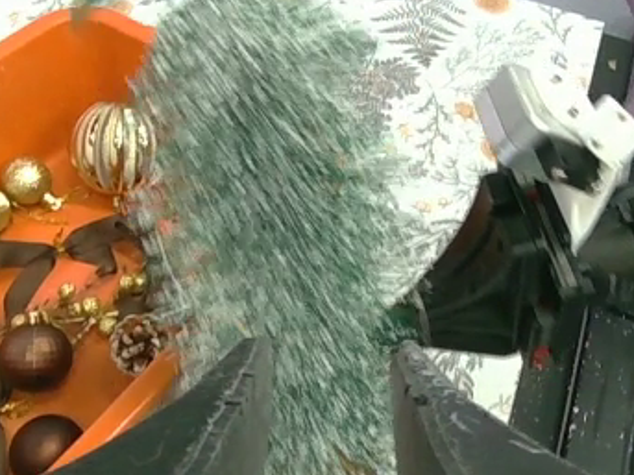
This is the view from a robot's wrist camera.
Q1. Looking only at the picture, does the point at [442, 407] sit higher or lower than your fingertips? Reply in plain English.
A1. The point at [442, 407] is lower in the picture.

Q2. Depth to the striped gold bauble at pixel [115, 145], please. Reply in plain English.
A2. I'd estimate 0.541 m.

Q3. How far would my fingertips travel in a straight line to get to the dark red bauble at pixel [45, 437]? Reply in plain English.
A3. About 0.345 m.

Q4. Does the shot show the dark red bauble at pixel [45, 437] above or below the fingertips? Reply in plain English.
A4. In the shot, the dark red bauble at pixel [45, 437] is below the fingertips.

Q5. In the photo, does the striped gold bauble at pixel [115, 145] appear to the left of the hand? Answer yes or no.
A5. Yes

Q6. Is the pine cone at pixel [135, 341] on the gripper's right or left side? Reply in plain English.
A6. I'm going with left.

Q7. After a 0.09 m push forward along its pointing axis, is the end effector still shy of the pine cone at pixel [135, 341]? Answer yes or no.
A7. Yes

